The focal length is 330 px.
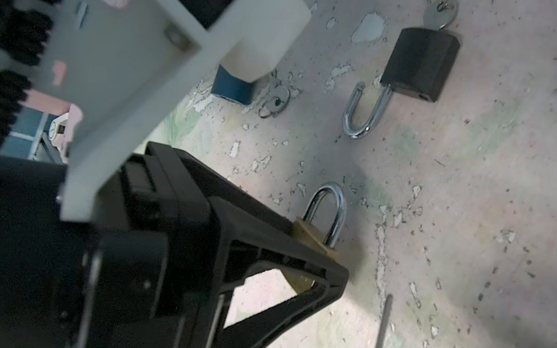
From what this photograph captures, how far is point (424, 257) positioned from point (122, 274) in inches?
4.66

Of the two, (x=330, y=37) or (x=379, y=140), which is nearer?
(x=379, y=140)

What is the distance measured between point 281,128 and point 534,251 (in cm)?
16.5

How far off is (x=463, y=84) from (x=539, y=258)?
8.1 centimetres

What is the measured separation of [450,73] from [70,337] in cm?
17.1

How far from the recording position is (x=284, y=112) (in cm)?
23.3

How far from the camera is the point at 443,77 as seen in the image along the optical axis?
147mm

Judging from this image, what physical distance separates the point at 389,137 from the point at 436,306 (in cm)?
8.3

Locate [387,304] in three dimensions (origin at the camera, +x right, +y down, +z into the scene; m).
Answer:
(0.054, 0.060, 0.149)

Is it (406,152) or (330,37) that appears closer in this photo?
(406,152)

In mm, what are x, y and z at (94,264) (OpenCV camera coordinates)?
(-37, 18, 79)

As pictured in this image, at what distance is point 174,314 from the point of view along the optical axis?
0.315ft

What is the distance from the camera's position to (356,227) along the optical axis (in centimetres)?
17.1

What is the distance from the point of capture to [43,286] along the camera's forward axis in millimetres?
98

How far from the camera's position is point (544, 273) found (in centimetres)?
10.4

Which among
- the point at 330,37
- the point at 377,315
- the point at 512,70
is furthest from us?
the point at 330,37

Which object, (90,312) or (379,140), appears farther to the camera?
(379,140)

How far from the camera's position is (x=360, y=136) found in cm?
17.9

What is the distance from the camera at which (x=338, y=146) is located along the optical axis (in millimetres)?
192

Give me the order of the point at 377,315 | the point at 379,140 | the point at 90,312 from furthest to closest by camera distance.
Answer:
the point at 379,140, the point at 377,315, the point at 90,312

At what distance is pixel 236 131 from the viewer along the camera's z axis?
0.268 meters

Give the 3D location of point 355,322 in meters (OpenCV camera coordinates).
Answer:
(0.040, 0.072, 0.160)

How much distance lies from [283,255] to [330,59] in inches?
5.32
